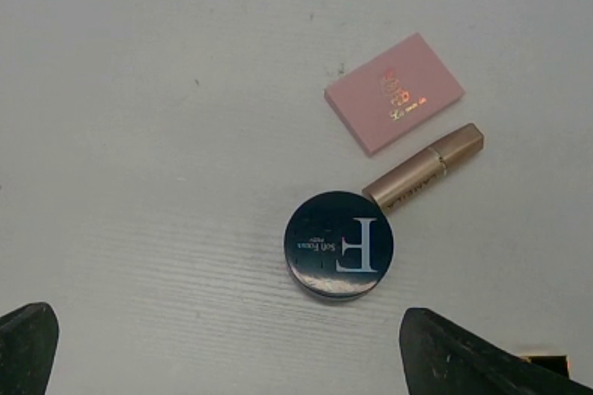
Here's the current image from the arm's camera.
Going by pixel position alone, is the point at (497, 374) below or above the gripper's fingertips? Below.
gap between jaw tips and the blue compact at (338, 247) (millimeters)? 197 mm.
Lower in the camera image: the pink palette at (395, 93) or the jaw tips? The jaw tips.
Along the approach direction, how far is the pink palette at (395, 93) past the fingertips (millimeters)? 232 mm.
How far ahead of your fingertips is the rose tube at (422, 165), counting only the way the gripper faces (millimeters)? 182 mm.
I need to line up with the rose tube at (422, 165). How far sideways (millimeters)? Right: 109 mm.
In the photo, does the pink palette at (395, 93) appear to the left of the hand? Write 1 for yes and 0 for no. 0
